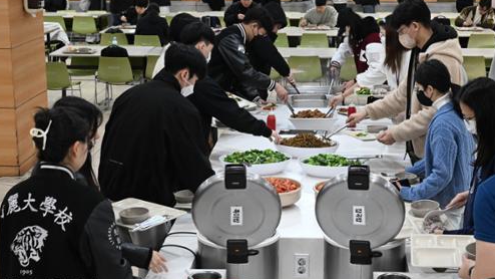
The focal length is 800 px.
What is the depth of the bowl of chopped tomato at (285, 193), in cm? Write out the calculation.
Endpoints: (269, 184), (300, 184)
True span ≈ 14.4 cm
Span in the image = 300 - 269 = 31 px
Distance = focal length * true span / span in the image = 800 * 14.4 / 31 = 371.6 cm
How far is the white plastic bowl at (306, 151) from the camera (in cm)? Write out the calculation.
Endpoints: (277, 150), (338, 145)
True span ≈ 34.0 cm
Span in the image = sqrt((338 - 277)^2 + (150 - 145)^2) = 61 px
Distance = focal length * true span / span in the image = 800 * 34.0 / 61 = 445.9 cm
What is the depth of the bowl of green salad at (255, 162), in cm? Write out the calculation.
Endpoints: (220, 159), (289, 159)
True span ≈ 36.2 cm
Span in the image = 289 - 220 = 69 px
Distance = focal length * true span / span in the image = 800 * 36.2 / 69 = 419.7 cm
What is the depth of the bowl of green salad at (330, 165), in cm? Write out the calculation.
Endpoints: (300, 163), (360, 163)
True span ≈ 30.8 cm
Span in the image = 360 - 300 = 60 px
Distance = focal length * true span / span in the image = 800 * 30.8 / 60 = 410.7 cm
